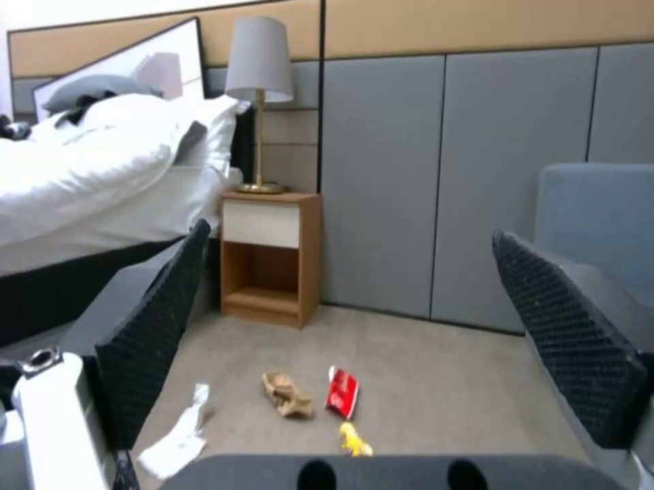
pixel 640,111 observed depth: 1224mm
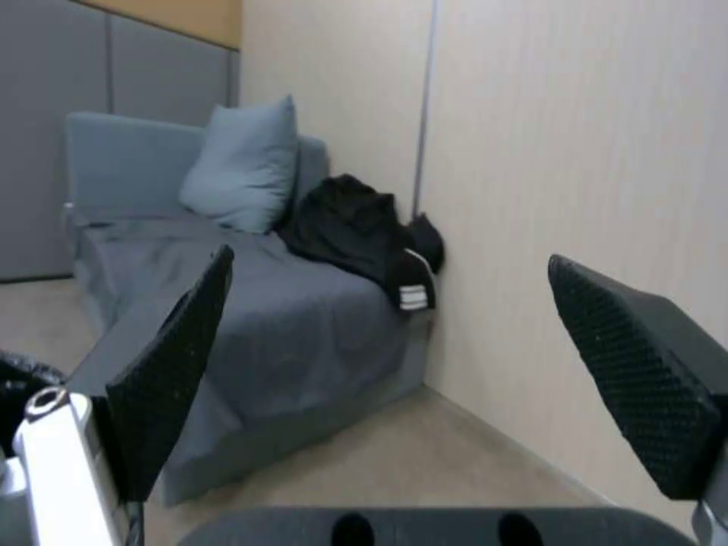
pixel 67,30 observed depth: 1513mm
